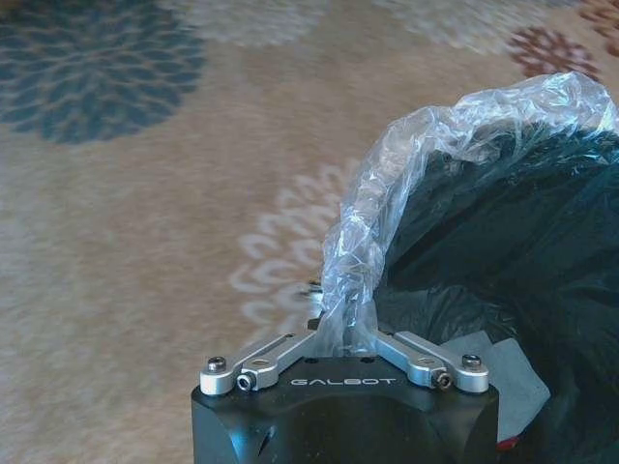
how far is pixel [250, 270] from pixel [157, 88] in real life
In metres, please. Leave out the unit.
0.367

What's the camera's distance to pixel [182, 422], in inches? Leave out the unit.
17.4

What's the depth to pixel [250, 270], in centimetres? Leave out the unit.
53.3

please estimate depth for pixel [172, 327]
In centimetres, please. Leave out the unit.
48.6

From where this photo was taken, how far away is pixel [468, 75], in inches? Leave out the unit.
30.5

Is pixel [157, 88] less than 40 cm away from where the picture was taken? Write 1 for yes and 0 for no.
0

